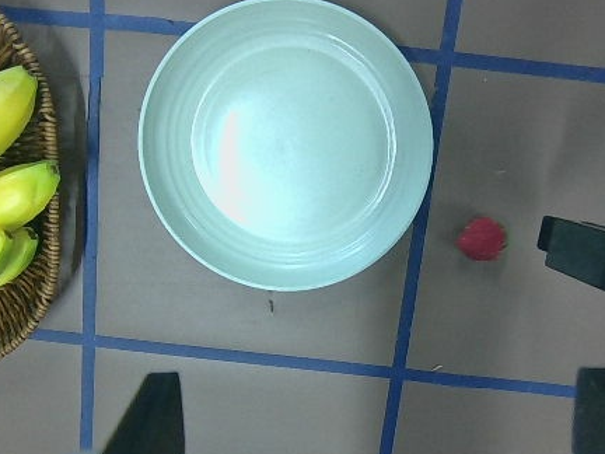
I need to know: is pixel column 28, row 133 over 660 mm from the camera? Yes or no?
No.
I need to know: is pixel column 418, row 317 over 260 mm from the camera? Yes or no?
Yes.
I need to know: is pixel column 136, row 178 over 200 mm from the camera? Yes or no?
Yes.
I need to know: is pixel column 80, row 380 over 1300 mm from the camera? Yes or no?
No.
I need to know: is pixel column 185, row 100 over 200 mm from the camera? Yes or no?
Yes.
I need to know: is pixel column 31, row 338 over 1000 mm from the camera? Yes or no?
No.
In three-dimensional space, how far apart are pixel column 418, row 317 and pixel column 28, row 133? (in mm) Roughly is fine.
Around 302 mm.
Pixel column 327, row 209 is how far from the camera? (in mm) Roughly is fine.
Approximately 467 mm.
